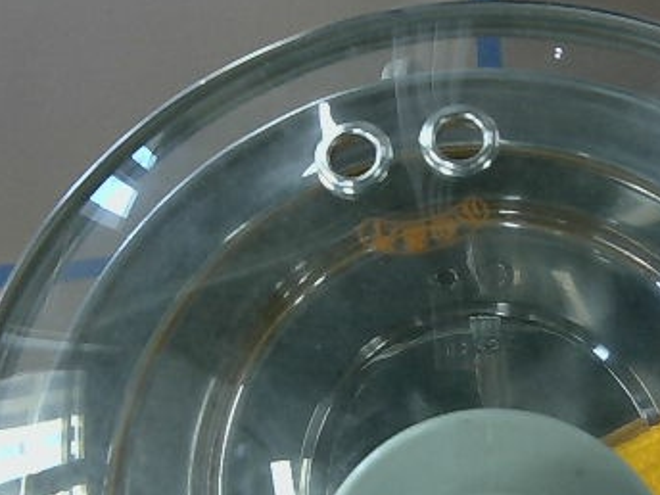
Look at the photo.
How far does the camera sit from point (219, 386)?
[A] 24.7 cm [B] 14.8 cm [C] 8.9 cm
A
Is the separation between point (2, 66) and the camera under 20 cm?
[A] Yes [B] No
B
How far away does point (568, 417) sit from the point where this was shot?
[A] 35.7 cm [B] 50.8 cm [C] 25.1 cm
C
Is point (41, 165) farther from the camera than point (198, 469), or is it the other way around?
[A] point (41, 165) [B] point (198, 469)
A
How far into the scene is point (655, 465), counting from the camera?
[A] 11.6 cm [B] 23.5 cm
B
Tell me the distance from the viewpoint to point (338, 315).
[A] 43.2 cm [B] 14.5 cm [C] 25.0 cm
C
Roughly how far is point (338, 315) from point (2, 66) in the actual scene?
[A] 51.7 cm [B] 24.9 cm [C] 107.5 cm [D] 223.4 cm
B
